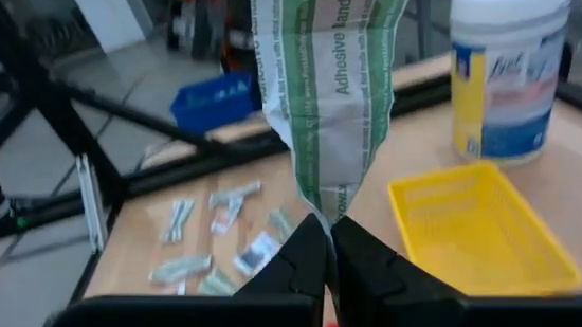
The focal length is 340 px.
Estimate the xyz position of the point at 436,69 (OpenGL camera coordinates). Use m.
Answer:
(0.284, 0.184, -0.672)

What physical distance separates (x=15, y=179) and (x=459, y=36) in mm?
3538

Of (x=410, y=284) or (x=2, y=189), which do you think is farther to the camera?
(x=2, y=189)

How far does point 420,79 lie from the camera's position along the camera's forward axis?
2.074 feet

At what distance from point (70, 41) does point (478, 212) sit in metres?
6.594

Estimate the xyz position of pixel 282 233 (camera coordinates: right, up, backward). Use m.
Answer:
(-0.011, -0.090, -0.441)

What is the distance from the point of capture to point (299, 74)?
0.086 m

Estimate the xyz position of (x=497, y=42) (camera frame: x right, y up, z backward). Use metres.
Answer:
(0.205, 0.119, -0.340)

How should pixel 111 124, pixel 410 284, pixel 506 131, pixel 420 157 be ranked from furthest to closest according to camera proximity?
pixel 111 124
pixel 420 157
pixel 506 131
pixel 410 284

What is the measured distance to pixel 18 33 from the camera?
0.463 meters

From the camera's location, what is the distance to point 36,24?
17.308 ft

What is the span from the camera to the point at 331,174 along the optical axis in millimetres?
92

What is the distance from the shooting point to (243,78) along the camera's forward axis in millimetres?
2362

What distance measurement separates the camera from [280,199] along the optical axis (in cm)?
50.1

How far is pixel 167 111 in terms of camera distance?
3.097 meters

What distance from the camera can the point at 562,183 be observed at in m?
0.384

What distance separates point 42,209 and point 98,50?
6044 millimetres

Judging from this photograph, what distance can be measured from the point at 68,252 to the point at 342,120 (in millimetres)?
2375

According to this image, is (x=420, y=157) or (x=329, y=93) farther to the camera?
(x=420, y=157)

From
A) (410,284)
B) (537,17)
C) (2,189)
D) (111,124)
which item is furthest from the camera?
(111,124)

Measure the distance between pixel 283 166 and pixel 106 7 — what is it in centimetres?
585.3

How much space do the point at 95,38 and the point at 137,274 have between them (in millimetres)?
6132

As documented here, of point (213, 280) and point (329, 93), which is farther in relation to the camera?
point (213, 280)
